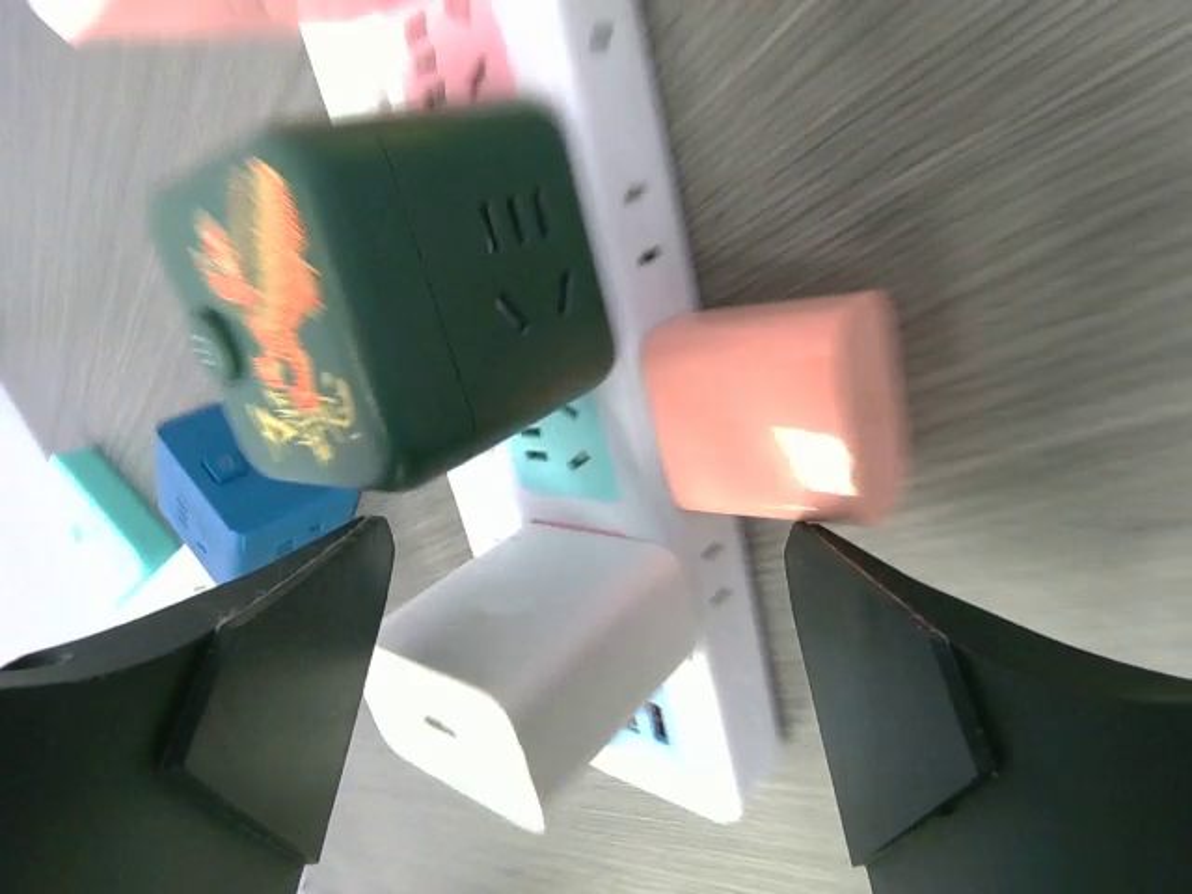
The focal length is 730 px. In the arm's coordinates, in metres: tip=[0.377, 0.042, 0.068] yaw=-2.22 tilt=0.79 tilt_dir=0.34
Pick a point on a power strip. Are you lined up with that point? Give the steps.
Power strip: pixel (582, 470)
Where the gripper would land, going straight down: (644, 495)
Offset right in the picture ≈ -0.019 m
Offset up in the picture ≈ 0.000 m
Picture right, in the arm's axes = (cos(yaw), sin(yaw)) = (cos(-2.22), sin(-2.22)) = (-0.605, -0.797)
Picture up, in the arm's axes = (-sin(yaw), cos(yaw)) = (0.797, -0.605)
Move = offset right * picture right + offset up * picture up = -0.019 * (-0.605, -0.797) + 0.000 * (0.797, -0.605) = (0.011, 0.015) m
Goal = tip + move = (0.377, 0.042) + (0.011, 0.015) = (0.388, 0.057) m
Distance to move = sqrt(0.011^2 + 0.015^2) = 0.019 m
Lined up (within 0.02 m)? 0.019 < 0.02, so yes
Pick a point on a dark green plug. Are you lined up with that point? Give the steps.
Dark green plug: pixel (386, 280)
Where the gripper would land, going straight down: (644, 495)
Offset right in the picture ≈ -0.011 m
Offset up in the picture ≈ 0.057 m
Picture right, in the arm's axes = (cos(yaw), sin(yaw)) = (cos(-2.22), sin(-2.22)) = (-0.605, -0.797)
Picture up, in the arm's axes = (-sin(yaw), cos(yaw)) = (0.797, -0.605)
Move = offset right * picture right + offset up * picture up = -0.011 * (-0.605, -0.797) + 0.057 * (0.797, -0.605) = (0.052, -0.026) m
Goal = tip + move = (0.377, 0.042) + (0.052, -0.026) = (0.429, 0.016) m
Distance to move = sqrt(0.052^2 + (-0.026)^2) = 0.058 m
Lined up (within 0.02 m)? 0.058 >= 0.02, so no
